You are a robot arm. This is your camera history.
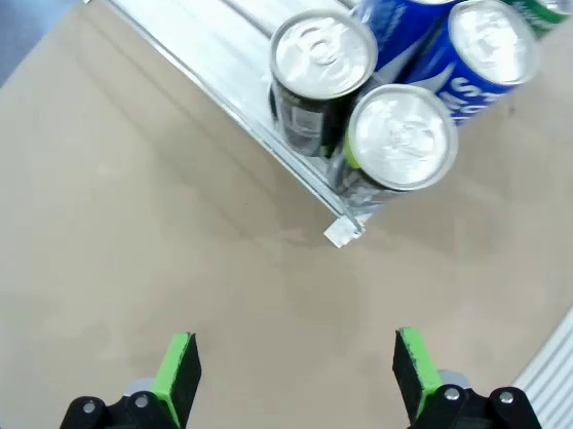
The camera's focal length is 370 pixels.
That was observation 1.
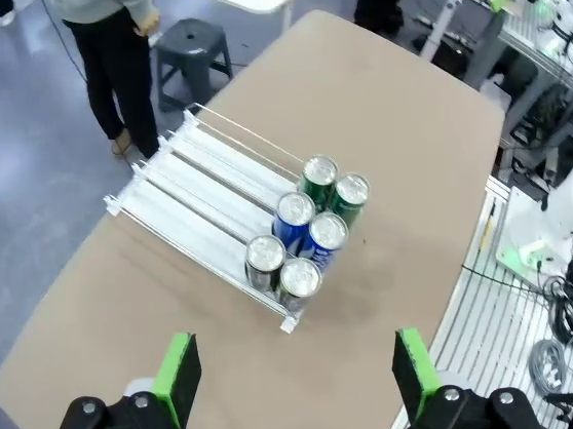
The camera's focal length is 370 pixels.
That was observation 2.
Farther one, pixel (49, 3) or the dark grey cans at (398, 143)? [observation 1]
Pixel (49, 3) is more distant.
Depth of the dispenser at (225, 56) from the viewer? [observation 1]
Somewhere near 295 mm.
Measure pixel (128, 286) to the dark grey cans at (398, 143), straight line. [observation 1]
approx 244 mm
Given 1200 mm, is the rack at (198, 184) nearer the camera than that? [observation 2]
yes
